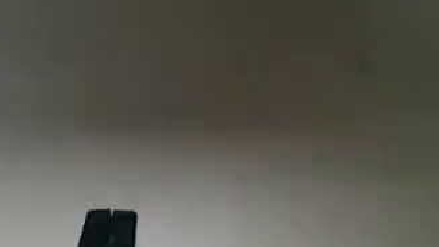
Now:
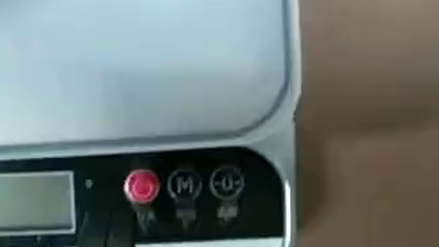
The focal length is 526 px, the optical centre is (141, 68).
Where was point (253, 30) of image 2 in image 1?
out of view
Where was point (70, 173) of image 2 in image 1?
out of view
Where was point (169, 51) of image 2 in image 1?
out of view
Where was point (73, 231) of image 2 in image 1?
out of view
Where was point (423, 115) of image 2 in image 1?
out of view
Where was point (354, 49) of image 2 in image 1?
out of view
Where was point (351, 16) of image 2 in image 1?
out of view
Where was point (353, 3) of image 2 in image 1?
out of view
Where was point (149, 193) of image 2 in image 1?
out of view
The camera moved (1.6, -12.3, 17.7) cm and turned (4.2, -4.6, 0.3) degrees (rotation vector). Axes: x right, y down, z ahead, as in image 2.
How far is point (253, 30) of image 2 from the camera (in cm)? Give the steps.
Same point in image 1: out of view, so can't triangulate
Depth ≈ 16.7 cm
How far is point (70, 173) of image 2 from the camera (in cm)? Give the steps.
Same point in image 1: out of view, so can't triangulate
Depth ≈ 18.3 cm
